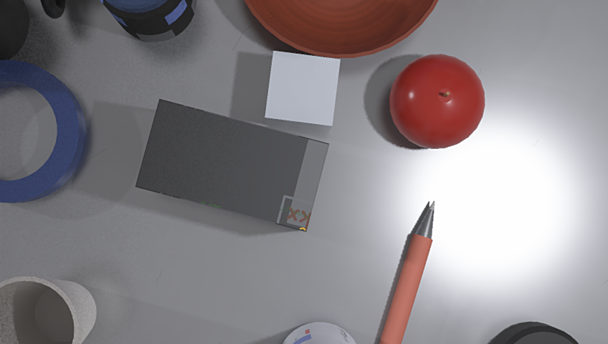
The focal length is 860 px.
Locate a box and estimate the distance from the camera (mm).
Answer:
(232, 165), 602 mm

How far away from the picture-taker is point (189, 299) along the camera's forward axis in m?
0.677

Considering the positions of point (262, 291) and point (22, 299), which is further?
point (262, 291)

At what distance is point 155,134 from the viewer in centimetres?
60.2

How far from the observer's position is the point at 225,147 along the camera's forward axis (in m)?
0.603

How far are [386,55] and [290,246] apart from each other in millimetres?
171

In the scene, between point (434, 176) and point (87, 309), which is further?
point (434, 176)

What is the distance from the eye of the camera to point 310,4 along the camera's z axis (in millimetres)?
687

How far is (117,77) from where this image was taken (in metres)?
0.684

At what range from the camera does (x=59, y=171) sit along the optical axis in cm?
65.5

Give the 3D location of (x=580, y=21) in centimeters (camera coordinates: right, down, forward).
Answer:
(22.3, -12.1, 69.7)

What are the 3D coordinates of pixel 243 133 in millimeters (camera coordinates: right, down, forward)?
(-42, -27, 603)

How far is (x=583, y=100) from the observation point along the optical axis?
2.275 ft

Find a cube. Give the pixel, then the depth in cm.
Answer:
(302,92), 63.7 cm

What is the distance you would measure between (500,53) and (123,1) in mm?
301

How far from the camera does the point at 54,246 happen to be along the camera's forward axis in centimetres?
67.6

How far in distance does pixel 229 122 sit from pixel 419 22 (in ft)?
0.544

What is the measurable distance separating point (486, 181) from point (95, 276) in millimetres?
318
